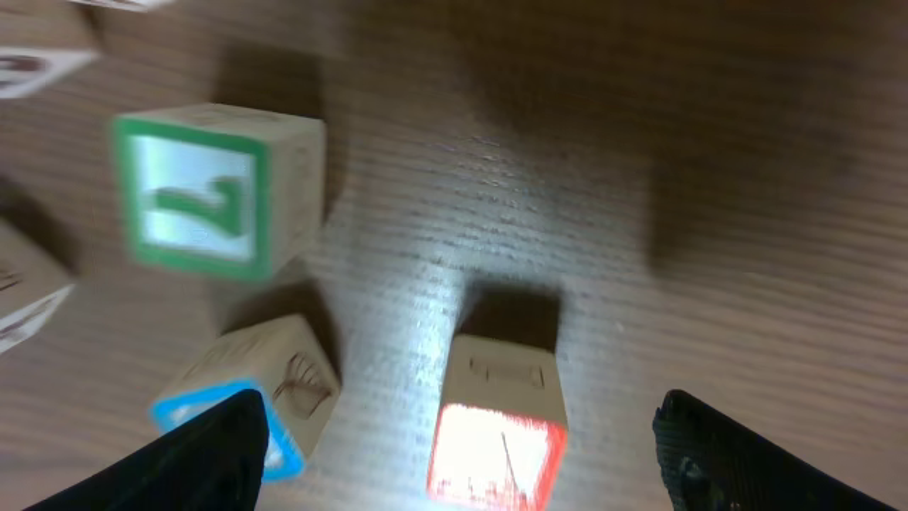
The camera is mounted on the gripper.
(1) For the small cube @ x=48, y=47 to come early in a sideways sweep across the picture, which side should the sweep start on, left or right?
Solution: left
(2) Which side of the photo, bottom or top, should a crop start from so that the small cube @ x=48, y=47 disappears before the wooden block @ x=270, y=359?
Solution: top
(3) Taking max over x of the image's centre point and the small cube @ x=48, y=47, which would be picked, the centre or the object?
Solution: the centre
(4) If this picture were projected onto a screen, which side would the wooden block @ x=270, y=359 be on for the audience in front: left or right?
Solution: left
